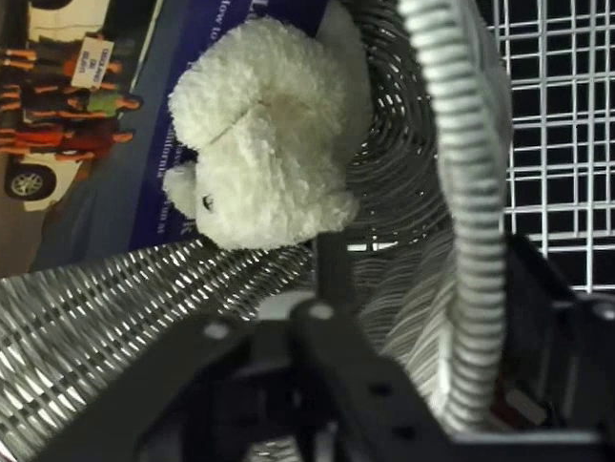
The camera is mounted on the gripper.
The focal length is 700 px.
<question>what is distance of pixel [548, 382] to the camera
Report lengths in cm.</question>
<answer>13.9</answer>
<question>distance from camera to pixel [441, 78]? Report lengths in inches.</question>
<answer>5.1</answer>
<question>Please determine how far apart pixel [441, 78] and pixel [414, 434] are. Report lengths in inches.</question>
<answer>2.7</answer>
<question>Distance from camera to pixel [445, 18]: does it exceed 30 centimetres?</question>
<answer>no</answer>
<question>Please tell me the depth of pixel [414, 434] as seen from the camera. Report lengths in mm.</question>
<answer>89</answer>
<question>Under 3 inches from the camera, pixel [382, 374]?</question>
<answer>no</answer>
